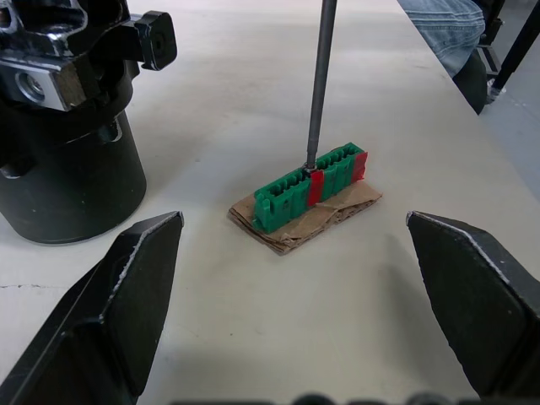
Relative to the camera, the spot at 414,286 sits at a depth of 0.100 metres.
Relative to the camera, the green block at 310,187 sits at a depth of 0.110 metres.
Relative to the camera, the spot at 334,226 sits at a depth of 0.116 metres.
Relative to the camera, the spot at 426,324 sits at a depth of 0.092 metres.
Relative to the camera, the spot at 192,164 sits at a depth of 0.139 metres.
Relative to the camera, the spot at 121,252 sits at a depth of 0.069 metres.
